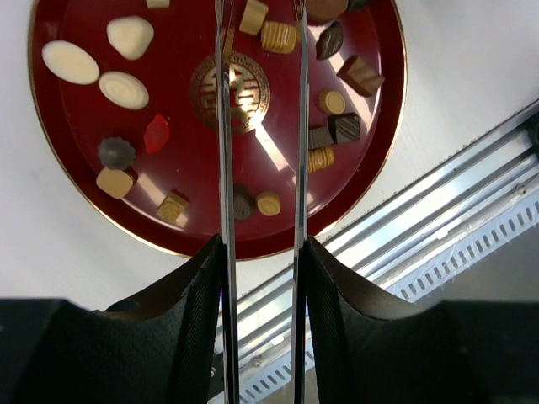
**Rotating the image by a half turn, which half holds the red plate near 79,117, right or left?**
Right

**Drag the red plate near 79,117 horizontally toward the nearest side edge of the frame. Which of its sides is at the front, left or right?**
Left

